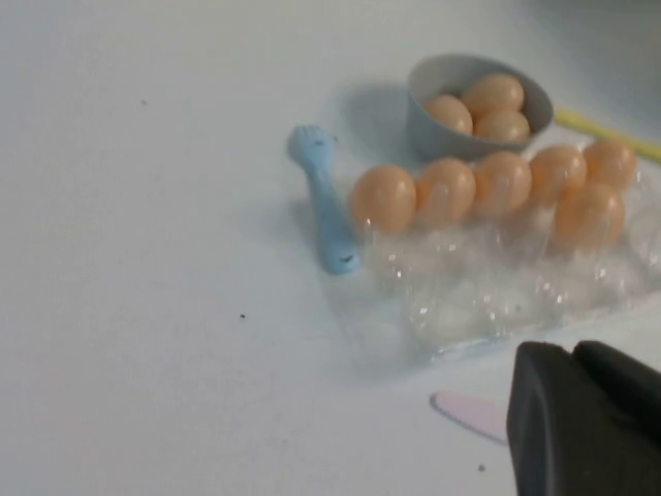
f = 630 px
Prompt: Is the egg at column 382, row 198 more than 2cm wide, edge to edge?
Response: Yes

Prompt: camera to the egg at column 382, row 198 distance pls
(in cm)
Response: 42.1

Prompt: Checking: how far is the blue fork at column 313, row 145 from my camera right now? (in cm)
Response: 50.3

